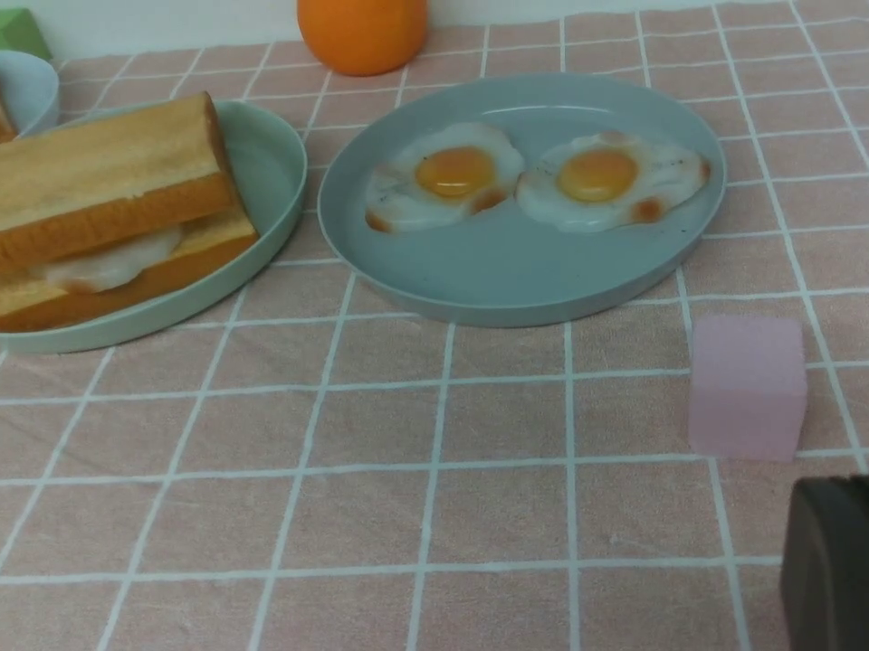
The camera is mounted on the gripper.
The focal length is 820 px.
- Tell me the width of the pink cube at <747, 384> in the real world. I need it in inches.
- I'd put it at 1.3 inches.
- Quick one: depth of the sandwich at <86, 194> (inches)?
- Estimated at 13.6 inches.
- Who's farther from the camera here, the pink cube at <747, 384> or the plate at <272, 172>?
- The more distant is the plate.
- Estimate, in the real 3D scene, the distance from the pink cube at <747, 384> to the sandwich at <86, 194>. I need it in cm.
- Approximately 27.8 centimetres.
